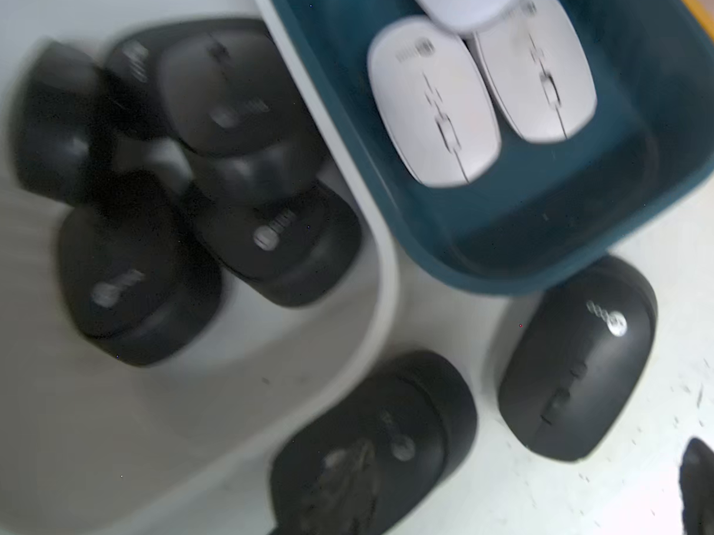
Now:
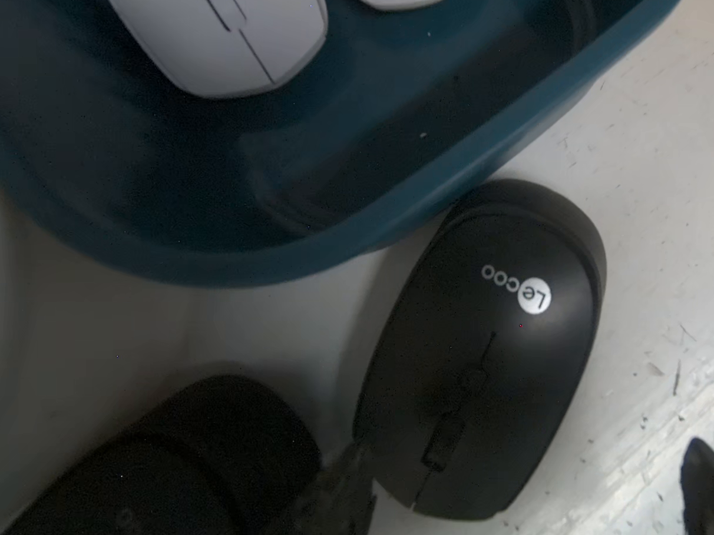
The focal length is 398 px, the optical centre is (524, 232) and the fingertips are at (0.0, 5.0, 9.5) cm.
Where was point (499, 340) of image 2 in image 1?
[595, 348]
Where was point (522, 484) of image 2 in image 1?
[594, 446]
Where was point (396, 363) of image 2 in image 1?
[531, 355]
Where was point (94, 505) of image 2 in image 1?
[369, 406]
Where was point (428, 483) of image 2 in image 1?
[541, 431]
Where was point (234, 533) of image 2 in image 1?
[442, 438]
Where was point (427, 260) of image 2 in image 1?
[553, 295]
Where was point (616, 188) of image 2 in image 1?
[666, 264]
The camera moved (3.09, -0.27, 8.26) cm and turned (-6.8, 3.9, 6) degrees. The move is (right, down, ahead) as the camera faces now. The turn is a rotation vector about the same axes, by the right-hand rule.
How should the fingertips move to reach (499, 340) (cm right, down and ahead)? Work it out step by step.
Match in image 1: (595, 348)
Lens distortion: small
With the camera's turn undone = (595, 348) rotated by (6.8, -3.9, -6) degrees = (575, 291)
Shift in x = 575 − 499 = 76 px
Pixels from centre = 575 − 524 = 51 px
Depth = (focal length × move right − pixels from centre × move ahead) ÷ shift = (398 × 3.09 − 51 × 8.26) ÷ 76 = (1229.82 − 421.26) ÷ 76 = 808.56 ÷ 76 = 10.6 cm
Right of the camera ≈ -0.6 cm
Down from the camera ≈ 2.7 cm
Offset = (right, down, depth) − fingertips = (-0.6, 2.7, 10.6) − (0.0, 5.0, 9.5) = (-0.6, -2.3, 1.1) cm
Is that point where the fingertips would close? no
